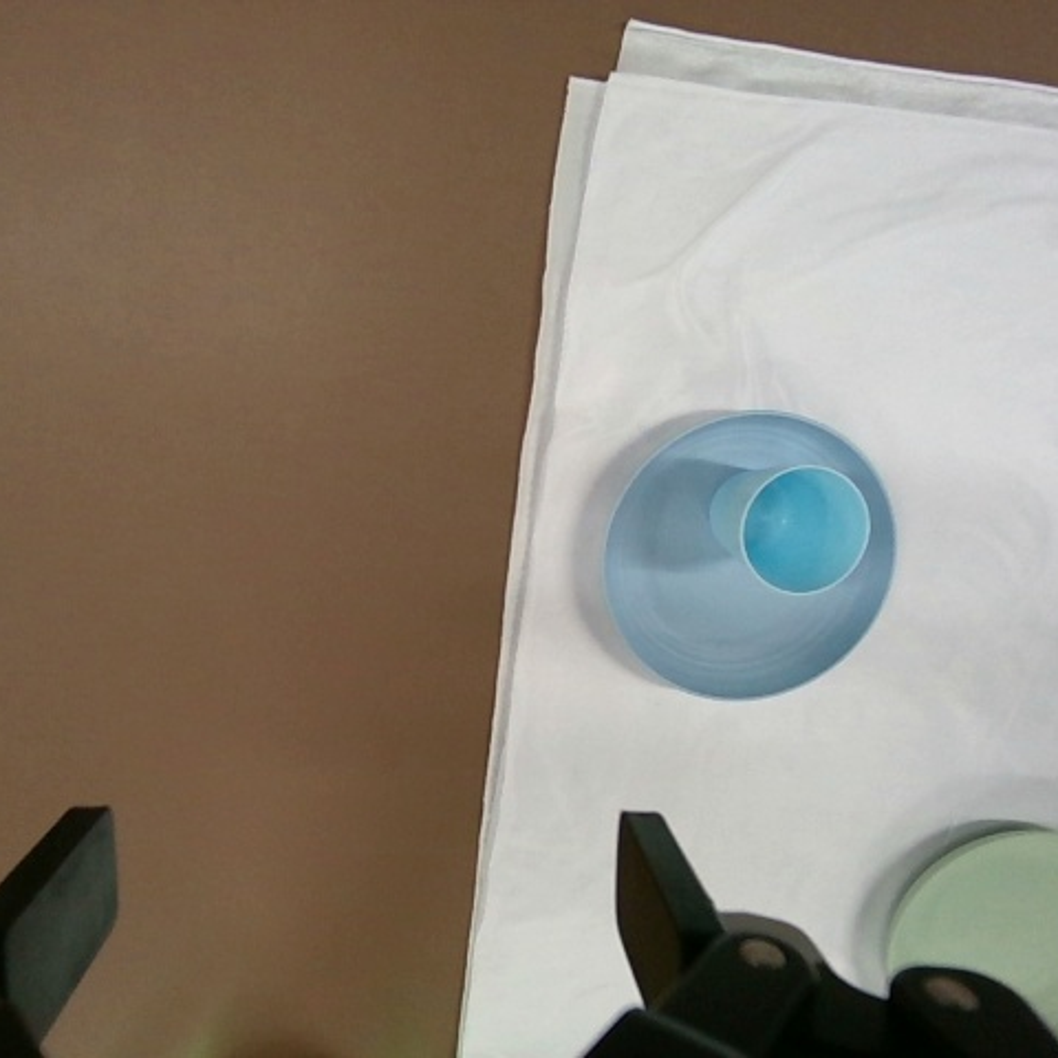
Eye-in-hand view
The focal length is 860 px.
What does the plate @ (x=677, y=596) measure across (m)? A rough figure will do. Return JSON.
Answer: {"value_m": 0.20}
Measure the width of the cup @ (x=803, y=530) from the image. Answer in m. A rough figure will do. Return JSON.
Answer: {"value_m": 0.09}
